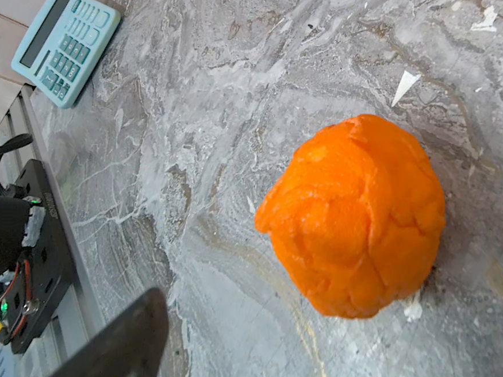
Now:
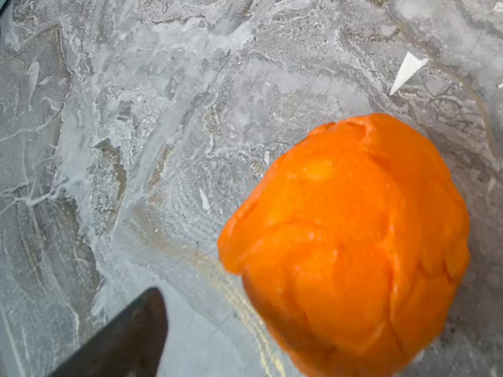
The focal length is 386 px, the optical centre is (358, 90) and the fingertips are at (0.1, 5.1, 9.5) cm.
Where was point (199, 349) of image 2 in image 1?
[249, 324]
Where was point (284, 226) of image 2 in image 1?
[293, 190]
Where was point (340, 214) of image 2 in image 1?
[330, 179]
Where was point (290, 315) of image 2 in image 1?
[300, 256]
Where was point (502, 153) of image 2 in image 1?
[479, 144]
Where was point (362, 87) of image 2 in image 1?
[370, 102]
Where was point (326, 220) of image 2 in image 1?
[321, 183]
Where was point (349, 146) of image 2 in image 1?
[339, 136]
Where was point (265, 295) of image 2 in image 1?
[283, 242]
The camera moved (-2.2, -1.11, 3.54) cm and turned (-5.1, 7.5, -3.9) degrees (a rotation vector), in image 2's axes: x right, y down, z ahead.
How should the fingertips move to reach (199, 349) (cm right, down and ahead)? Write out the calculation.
In image 1: (249, 324)
Lens distortion: small
Corrected for the turn = (249, 324) rotated by (5.1, -7.5, 3.9) degrees = (184, 280)
Parallax in y = 280 - 349 = -69 px
Pixels from centre = 280 - 90 = 190 px
Depth = (focal length · move down - pixels from centre · move ahead) / parallax = (386 · (-1.11) - 190 · 3.54) / (-69) = (-428.46 - 672.6) / (-69) = -1101.06 / (-69) = 16.0 cm
Right of the camera ≈ -6.5 cm
Down from the camera ≈ 10.1 cm
From the fingertips = (right, down, depth) - fingertips = (-6.5, 10.1, 16.0) - (0.1, 5.1, 9.5) = (-6.6, 5.0, 6.5) cm
Would closing now pinch that exact spot? no
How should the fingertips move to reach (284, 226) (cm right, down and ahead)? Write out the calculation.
In image 1: (293, 190)
Lens distortion: small
Corrected for the turn = (293, 190) rotated by (5.1, -7.5, 3.9) degrees = (236, 150)
Parallax in y = 150 - 226 = -76 px
Pixels from centre = 150 - 90 = 60 px
Depth = (focal length · move down - pixels from centre · move ahead) / parallax = (386 · (-1.11) - 60 · 3.54) / (-76) = (-428.46 - 212.4) / (-76) = -640.86 / (-76) = 8.4 cm
Right of the camera ≈ -1.6 cm
Down from the camera ≈ 2.8 cm
From the fingertips = (right, down, depth) - fingertips = (-1.6, 2.8, 8.4) - (0.1, 5.1, 9.5) = (-1.7, -2.3, -1.1) cm
Would closing now pinch that exact spot? no
